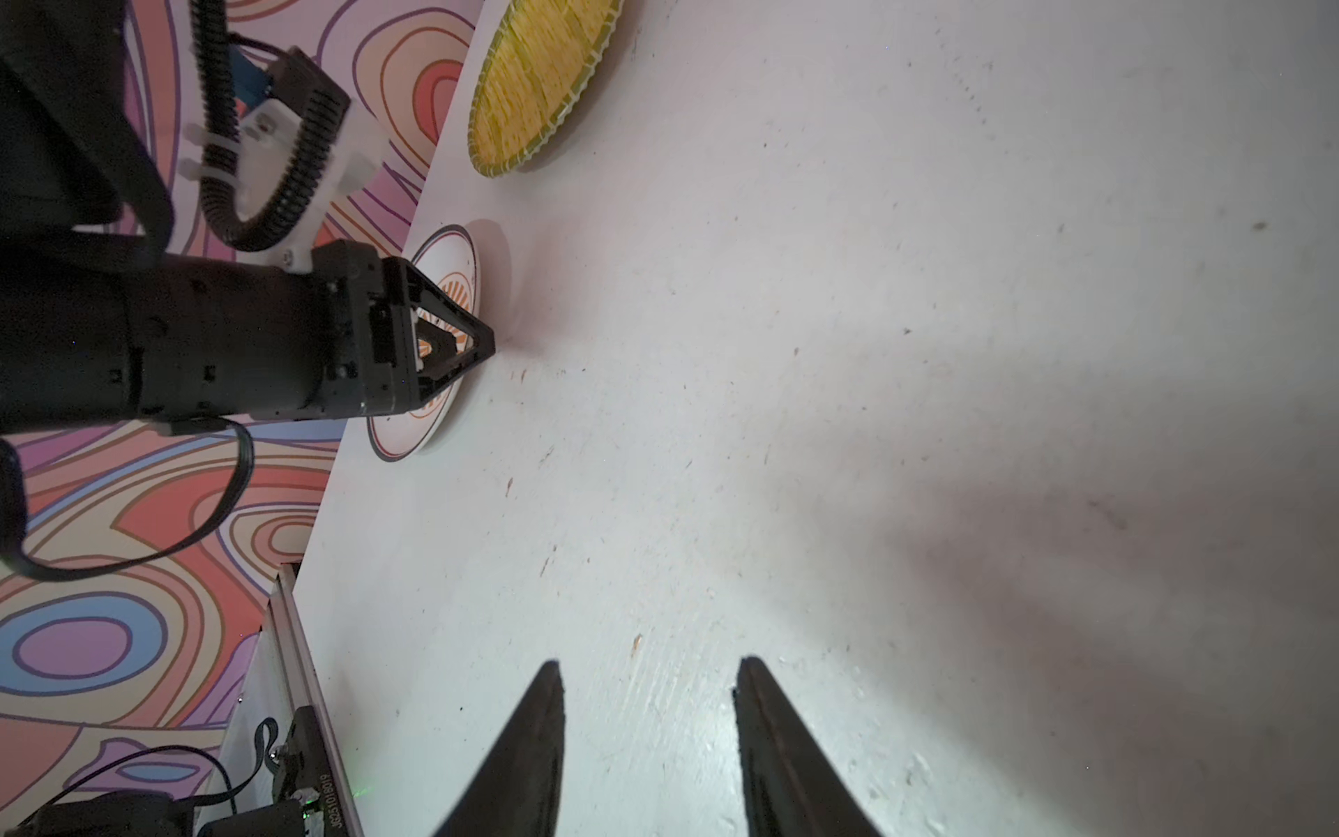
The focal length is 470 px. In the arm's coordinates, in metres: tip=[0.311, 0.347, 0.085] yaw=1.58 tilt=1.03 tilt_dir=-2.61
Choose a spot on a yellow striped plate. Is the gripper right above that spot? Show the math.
Yellow striped plate: at (551, 39)
Spot straight below the gripper: (671, 689)
Offset right in the image ≈ -0.137 m
Offset up in the image ≈ 0.379 m
Image right, in the arm's axes = (cos(yaw), sin(yaw)) = (cos(1.58), sin(1.58)) = (-0.009, 1.000)
Image up, in the arm's axes = (-sin(yaw), cos(yaw)) = (-1.000, -0.009)
Move = offset right × image right + offset up × image up = -0.137 × (-0.009, 1.000) + 0.379 × (-1.000, -0.009) = (-0.378, -0.140) m
Target = tip + move = (0.311, 0.347) + (-0.378, -0.140) = (-0.067, 0.207) m
Distance to move = √((-0.378)² + (-0.140)²) = 0.403 m
Lined up (within 0.02 m)? 0.403 ≥ 0.02, so no
